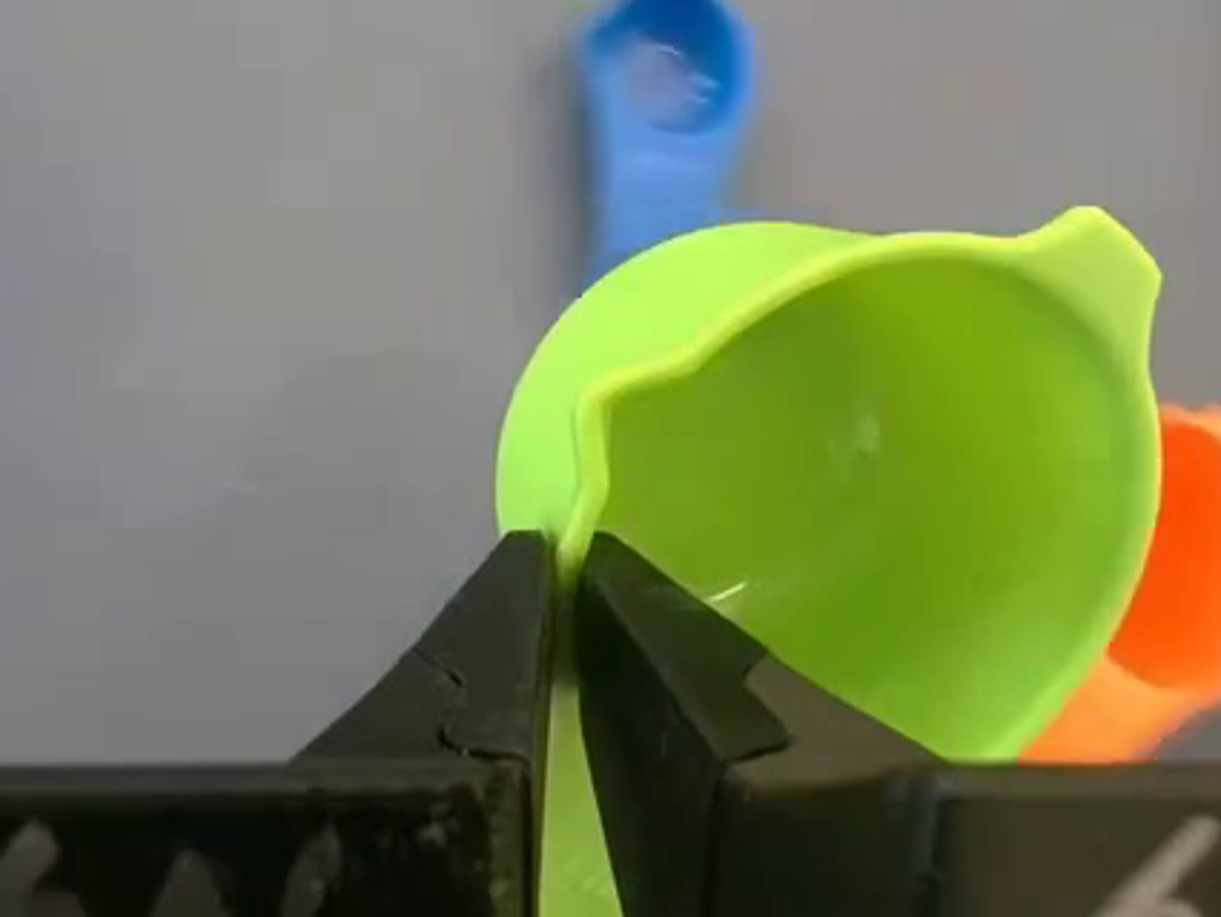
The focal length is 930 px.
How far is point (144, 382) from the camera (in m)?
0.282
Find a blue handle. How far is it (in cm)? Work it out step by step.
Location: (669, 47)
Edge pixels: (591, 122), (745, 116)
Size in pixels = √((745 - 591)² + (122 - 116)²) = 154 px
True size ≈ 4.9 cm
Distance from the camera = focal length × true size / size in pixels = 930 × 4.9 / 154 = 29.6 cm
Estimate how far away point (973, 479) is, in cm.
13.9
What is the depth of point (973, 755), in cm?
12.7
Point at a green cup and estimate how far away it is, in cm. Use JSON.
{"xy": [841, 411], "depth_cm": 14.9}
